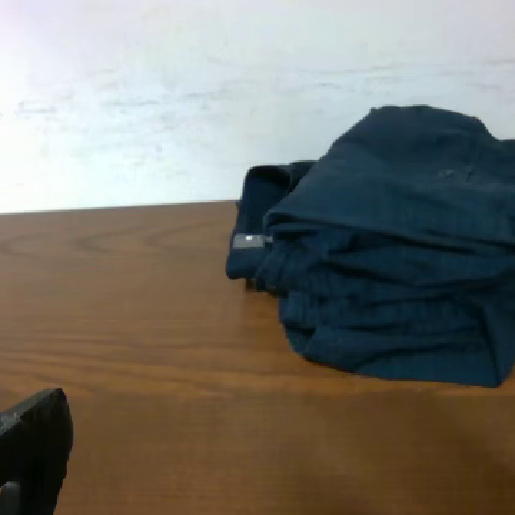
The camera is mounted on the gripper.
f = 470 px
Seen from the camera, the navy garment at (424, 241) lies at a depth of 13.4 inches.
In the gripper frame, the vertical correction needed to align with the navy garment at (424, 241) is 2.4 inches down.
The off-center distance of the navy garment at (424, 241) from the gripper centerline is 3.7 inches to the right.
